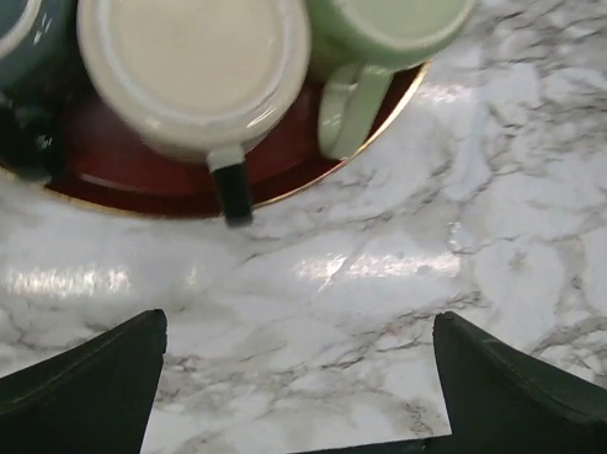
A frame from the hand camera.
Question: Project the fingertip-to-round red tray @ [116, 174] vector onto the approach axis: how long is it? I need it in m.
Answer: 0.12

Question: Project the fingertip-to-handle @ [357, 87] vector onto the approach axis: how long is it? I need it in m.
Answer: 0.12

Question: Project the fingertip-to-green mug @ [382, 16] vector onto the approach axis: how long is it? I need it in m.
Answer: 0.12

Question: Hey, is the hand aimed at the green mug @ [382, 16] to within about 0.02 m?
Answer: no

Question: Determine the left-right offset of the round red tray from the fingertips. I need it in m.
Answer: 0.10 left

